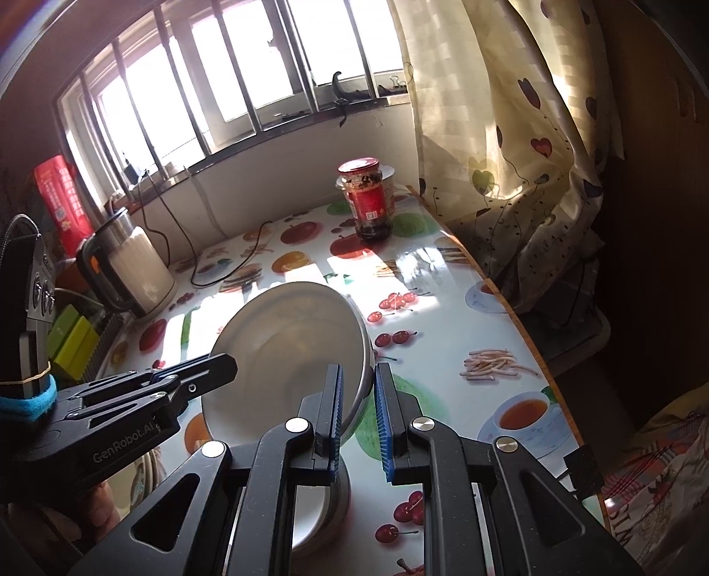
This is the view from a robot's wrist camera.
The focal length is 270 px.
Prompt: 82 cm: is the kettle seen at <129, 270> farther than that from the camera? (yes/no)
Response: no

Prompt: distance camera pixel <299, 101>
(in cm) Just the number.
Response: 52.5

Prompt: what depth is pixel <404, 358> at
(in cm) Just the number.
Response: 28.6

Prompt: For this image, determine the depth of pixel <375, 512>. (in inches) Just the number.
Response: 7.1

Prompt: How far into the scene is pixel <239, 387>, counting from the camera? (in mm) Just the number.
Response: 162

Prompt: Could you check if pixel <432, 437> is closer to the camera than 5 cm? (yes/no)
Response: no

